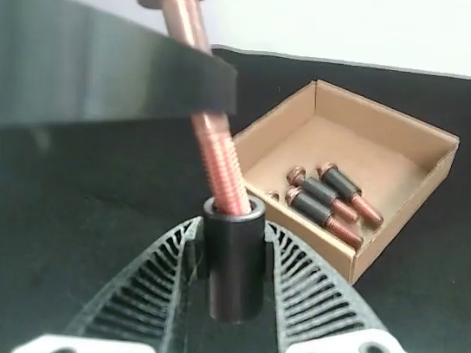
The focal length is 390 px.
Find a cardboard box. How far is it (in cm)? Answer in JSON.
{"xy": [420, 147], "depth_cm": 37.0}
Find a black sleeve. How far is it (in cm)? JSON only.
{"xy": [234, 260], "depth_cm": 11.9}
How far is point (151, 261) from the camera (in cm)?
10.5
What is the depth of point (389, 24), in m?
0.479
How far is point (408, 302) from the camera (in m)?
0.290
